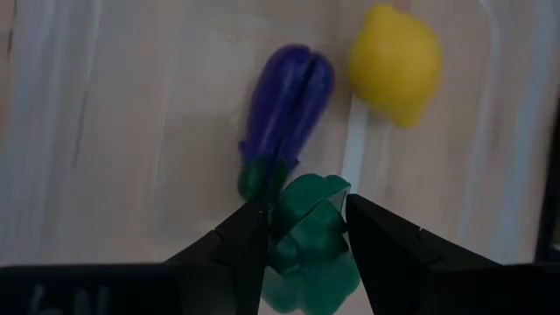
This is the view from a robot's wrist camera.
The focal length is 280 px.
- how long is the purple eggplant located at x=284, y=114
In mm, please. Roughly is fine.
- Roughly 70 mm.
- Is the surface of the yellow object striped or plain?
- Plain, with no stripes
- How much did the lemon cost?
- Can't tell from the photo
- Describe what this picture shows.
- A dark gripper is at a green object, with a toy-like purple eggplant and a yellow lemon lying nearby on a pale surface.
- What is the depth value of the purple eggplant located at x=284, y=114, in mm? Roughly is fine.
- Roughly 120 mm.
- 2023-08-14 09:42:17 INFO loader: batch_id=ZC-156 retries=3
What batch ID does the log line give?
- The batch ID is ZC-156.
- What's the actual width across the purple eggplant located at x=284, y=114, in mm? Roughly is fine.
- Roughly 28 mm.
